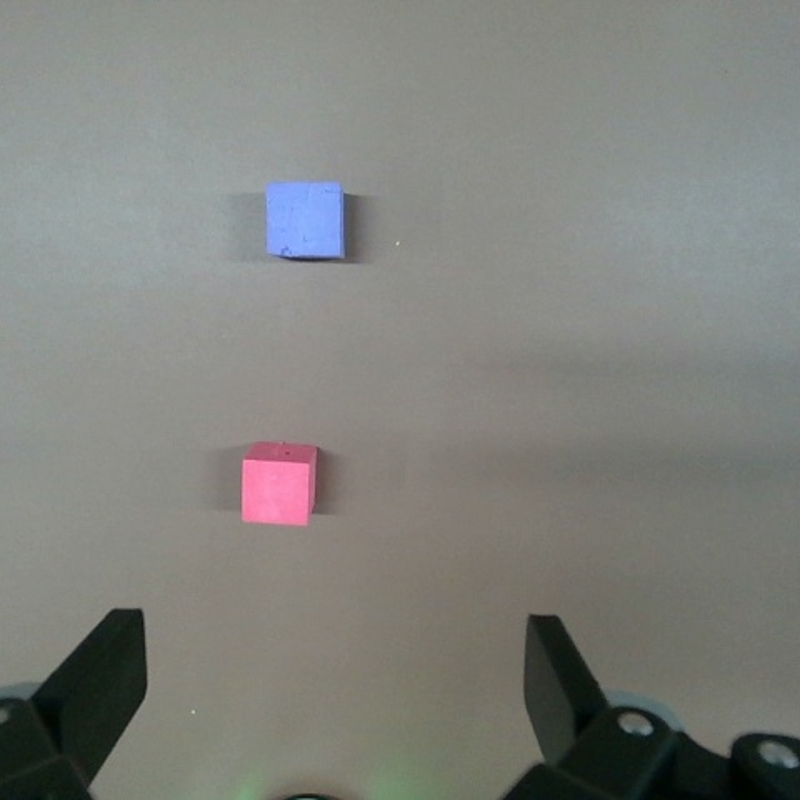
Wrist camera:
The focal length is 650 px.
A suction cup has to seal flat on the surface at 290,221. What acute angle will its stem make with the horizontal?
89°.

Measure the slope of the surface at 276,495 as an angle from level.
5°.

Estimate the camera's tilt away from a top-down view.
11°.

